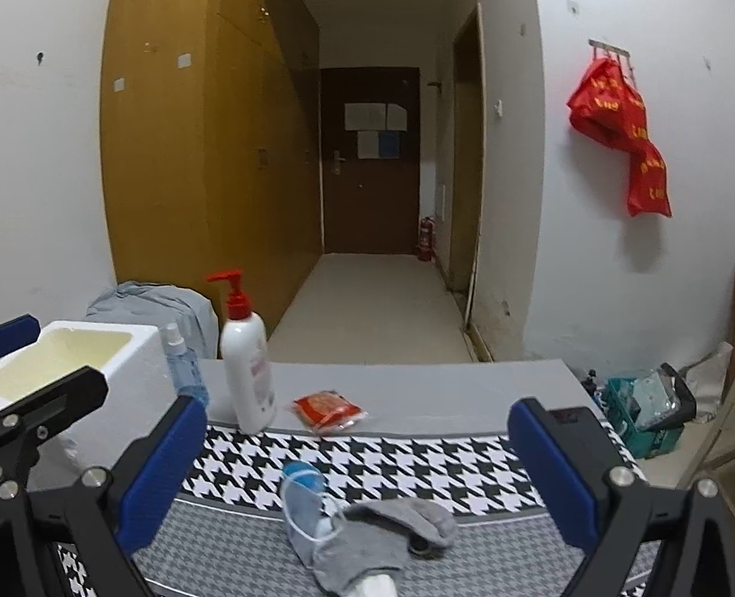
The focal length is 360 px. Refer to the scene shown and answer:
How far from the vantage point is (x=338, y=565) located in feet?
0.758

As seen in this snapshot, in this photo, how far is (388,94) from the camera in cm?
335.1

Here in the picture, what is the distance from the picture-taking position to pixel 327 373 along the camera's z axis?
0.545m

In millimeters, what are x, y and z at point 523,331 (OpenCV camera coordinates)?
(625, 134, 1354)

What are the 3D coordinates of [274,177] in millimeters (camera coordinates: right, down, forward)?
(-591, -774, 2180)

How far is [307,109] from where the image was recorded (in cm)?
292.9

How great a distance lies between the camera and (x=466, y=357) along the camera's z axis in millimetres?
1997

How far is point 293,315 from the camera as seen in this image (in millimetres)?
2529

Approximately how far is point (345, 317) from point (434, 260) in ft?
5.122

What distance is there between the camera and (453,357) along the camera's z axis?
79.29 inches

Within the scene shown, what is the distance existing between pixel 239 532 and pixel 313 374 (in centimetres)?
28.8

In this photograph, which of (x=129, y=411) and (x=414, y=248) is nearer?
(x=129, y=411)

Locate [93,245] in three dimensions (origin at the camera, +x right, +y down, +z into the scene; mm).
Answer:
(-1237, -237, 1282)

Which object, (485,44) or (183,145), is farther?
(485,44)

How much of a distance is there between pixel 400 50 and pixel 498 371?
12.369ft

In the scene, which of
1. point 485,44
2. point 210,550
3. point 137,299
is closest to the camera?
point 210,550

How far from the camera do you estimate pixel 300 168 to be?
2845 mm

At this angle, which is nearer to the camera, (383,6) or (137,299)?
(137,299)

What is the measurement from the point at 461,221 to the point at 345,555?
273.0 centimetres

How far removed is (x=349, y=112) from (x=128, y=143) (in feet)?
8.843

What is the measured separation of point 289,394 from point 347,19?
3915mm

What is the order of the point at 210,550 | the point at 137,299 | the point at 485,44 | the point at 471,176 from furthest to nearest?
the point at 471,176, the point at 485,44, the point at 137,299, the point at 210,550

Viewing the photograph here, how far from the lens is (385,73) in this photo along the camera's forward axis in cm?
326.4
